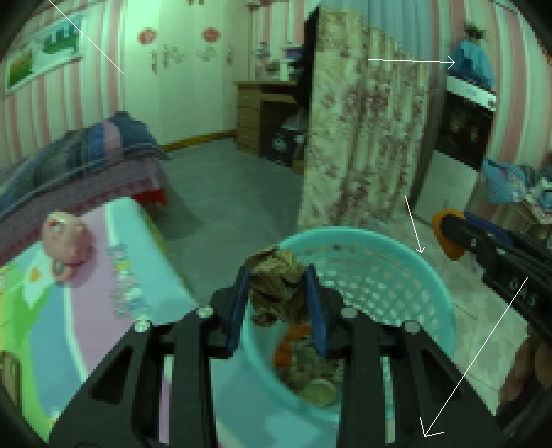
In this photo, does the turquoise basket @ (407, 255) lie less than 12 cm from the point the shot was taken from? No.
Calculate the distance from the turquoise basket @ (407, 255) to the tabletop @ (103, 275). Best guess: 41.3 cm.
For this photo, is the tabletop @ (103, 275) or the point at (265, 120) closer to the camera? I'd say the tabletop @ (103, 275).
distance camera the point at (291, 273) Roughly 10.7 cm from the viewpoint.
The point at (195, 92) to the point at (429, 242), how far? It's about 260.4 cm.
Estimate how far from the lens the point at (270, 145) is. I'd say 188.1 cm.
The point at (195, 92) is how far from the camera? 198.8 cm, roughly.
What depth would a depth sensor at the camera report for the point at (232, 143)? Looks like 233.0 cm.
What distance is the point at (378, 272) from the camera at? The camera is 29.6 cm from the point at (378, 272).
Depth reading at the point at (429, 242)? It's 104.2 cm away.
